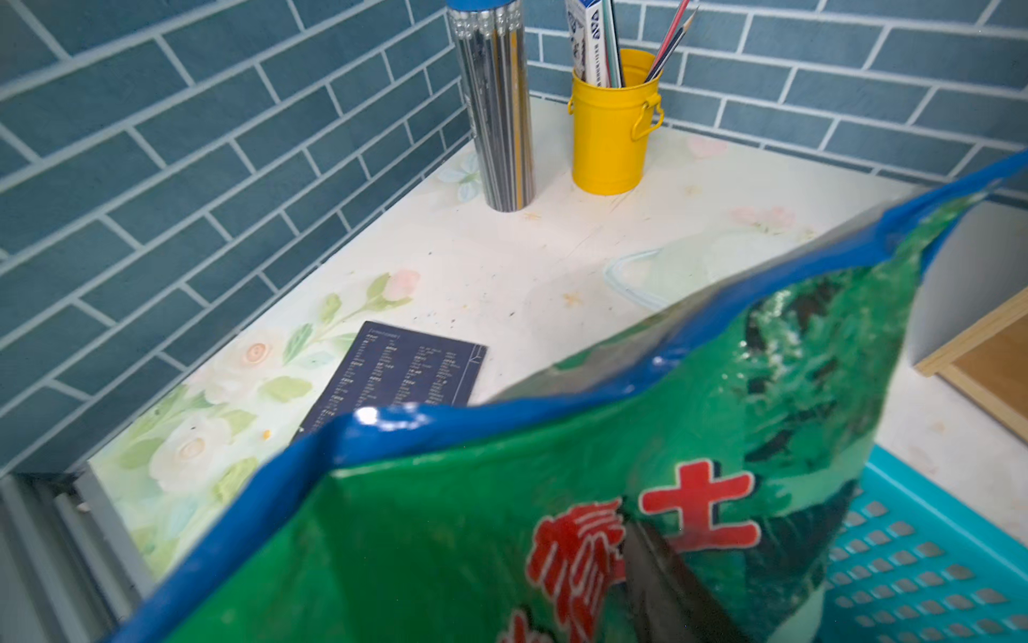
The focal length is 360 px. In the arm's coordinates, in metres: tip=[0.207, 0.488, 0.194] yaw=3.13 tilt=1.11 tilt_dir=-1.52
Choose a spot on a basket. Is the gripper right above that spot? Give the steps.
Basket: pixel (919, 562)
Spot straight below the gripper: (553, 589)
Offset right in the picture ≈ 0.196 m
Offset up in the picture ≈ 0.008 m
Picture right, in the arm's axes = (cos(yaw), sin(yaw)) = (cos(3.13), sin(3.13)) = (-1.000, 0.012)
Picture up, in the arm's axes = (-sin(yaw), cos(yaw)) = (-0.012, -1.000)
Move = offset right × picture right + offset up × picture up = 0.196 × (-1.000, 0.012) + 0.008 × (-0.012, -1.000) = (-0.196, -0.006) m
New position = tip + move = (0.207, 0.488) + (-0.196, -0.006) = (0.011, 0.482) m
Distance to move = √((-0.196)² + (-0.006)²) = 0.196 m
Lined up (within 0.02 m)? 0.196 ≥ 0.02, so no
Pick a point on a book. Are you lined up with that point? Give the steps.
Book: pixel (399, 373)
Spot straight below the gripper: (553, 589)
Offset right in the picture ≈ -0.136 m
Offset up in the picture ≈ 0.158 m
Picture right, in the arm's axes = (cos(yaw), sin(yaw)) = (cos(3.13), sin(3.13)) = (-1.000, 0.012)
Picture up, in the arm's axes = (-sin(yaw), cos(yaw)) = (-0.012, -1.000)
Move = offset right × picture right + offset up × picture up = -0.136 × (-1.000, 0.012) + 0.158 × (-0.012, -1.000) = (0.134, -0.160) m
New position = tip + move = (0.207, 0.488) + (0.134, -0.160) = (0.341, 0.328) m
Distance to move = √(0.134² + (-0.160)²) = 0.209 m
Lined up (within 0.02 m)? 0.209 ≥ 0.02, so no
